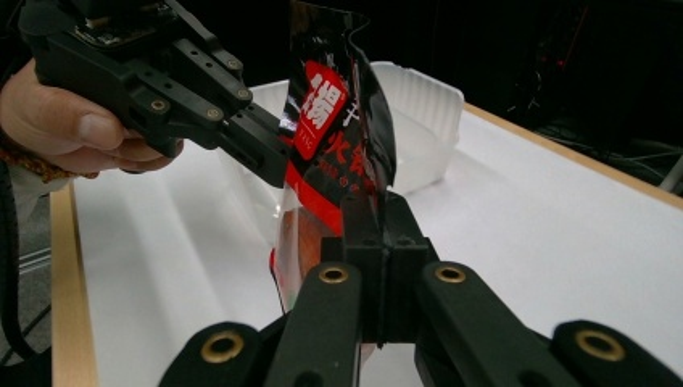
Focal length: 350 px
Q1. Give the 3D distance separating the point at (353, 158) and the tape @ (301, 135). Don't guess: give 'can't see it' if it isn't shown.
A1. can't see it

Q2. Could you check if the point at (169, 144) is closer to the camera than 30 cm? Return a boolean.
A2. true

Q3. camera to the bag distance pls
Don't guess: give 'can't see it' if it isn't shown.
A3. about 10.6 cm

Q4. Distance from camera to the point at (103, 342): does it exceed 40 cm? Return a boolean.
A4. false

